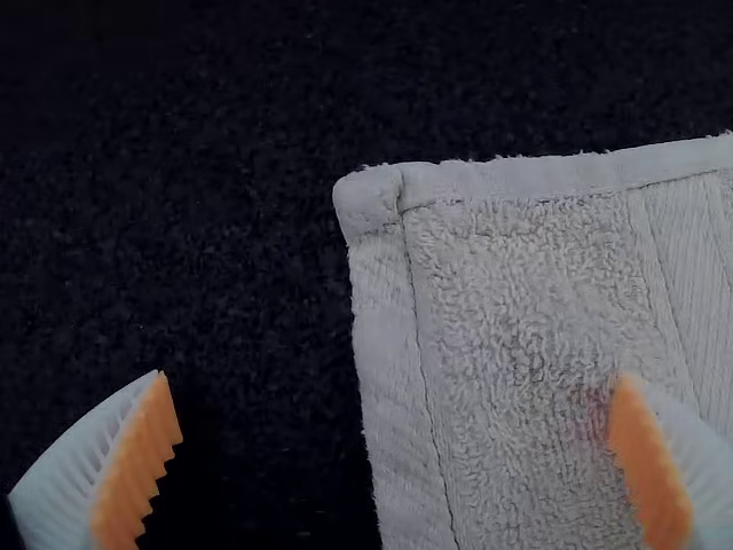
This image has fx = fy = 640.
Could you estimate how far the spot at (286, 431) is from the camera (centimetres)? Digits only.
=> 11.1
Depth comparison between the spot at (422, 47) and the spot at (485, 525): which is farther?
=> spot at (422, 47)
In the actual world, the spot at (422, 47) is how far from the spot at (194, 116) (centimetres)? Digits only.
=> 5.3
